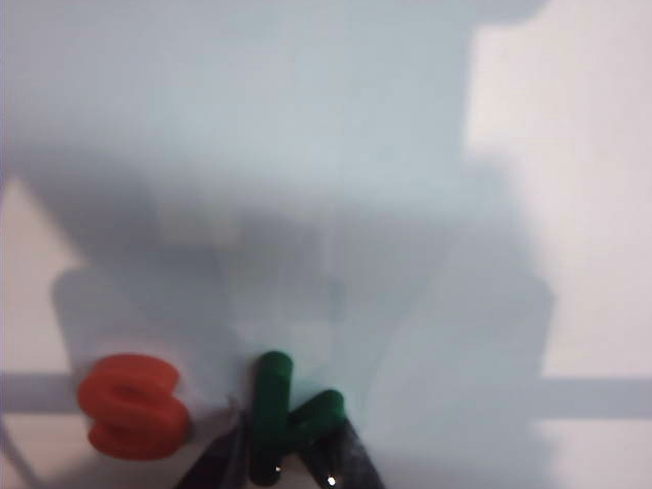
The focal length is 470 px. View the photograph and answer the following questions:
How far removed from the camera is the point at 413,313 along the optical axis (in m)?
0.086

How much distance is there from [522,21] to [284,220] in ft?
0.151

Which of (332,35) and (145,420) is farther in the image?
(145,420)

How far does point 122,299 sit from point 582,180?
0.081 metres

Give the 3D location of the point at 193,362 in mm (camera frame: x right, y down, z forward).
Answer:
(-26, 23, 91)

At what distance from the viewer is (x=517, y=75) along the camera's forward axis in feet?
0.224

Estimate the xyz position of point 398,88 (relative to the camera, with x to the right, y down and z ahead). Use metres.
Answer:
(0.011, -0.023, 0.069)

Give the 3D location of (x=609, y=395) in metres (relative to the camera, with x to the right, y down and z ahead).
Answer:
(0.057, 0.031, 0.094)

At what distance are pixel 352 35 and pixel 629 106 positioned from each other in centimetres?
4.3

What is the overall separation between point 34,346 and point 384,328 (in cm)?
6.6

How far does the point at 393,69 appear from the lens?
0.224ft

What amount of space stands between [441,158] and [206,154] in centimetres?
3.7

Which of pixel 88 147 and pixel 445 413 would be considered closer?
pixel 88 147

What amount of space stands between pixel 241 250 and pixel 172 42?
34mm

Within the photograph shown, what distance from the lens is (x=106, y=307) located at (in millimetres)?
86

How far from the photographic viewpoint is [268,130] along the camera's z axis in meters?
0.072

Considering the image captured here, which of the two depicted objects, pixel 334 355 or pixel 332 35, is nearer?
pixel 332 35

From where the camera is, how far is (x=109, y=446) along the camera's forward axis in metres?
0.095

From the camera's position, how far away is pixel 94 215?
0.079 meters

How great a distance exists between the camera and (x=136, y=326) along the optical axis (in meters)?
0.088

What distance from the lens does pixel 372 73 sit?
0.069 meters
